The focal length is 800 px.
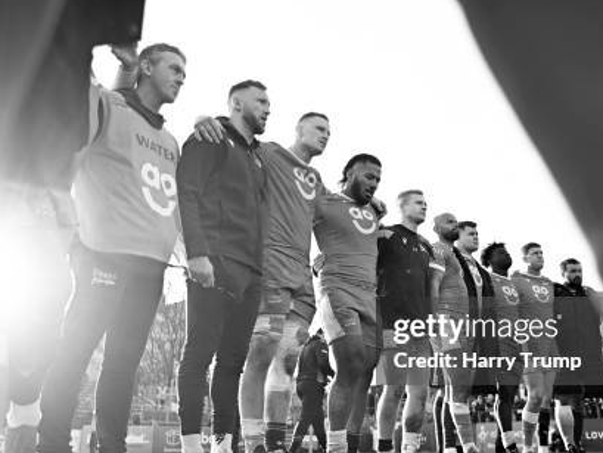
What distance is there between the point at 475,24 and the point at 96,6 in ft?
2.88

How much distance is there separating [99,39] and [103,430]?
113 inches

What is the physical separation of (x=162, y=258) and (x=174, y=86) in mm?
1152

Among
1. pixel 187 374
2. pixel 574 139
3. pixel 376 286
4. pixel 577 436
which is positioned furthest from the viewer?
pixel 577 436

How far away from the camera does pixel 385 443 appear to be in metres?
7.01

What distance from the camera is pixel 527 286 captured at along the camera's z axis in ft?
31.4

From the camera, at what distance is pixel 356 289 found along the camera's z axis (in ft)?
21.1

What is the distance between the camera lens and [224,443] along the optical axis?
4.41 meters

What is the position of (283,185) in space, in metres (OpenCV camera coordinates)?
(-0.13, -0.31, 6.08)

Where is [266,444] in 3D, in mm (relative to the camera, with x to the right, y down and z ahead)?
(-241, 1487, 5456)

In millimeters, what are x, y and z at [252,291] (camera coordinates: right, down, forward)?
(-288, 384, 4750)

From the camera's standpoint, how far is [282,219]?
19.5ft

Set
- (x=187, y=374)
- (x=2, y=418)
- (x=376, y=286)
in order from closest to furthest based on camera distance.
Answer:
(x=2, y=418) → (x=187, y=374) → (x=376, y=286)

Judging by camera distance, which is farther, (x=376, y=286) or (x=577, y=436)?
(x=577, y=436)

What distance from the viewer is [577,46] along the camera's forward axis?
0.62 meters

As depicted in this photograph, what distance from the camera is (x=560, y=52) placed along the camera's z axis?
63 centimetres

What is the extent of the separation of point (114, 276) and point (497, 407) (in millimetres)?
6045

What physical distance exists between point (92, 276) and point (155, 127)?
1064 millimetres

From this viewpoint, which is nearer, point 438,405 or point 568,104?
point 568,104

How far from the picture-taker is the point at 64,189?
2.95m

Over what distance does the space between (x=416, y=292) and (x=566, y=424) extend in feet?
10.6

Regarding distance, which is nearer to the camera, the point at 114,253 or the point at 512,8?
the point at 512,8

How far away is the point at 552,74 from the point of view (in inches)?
24.9
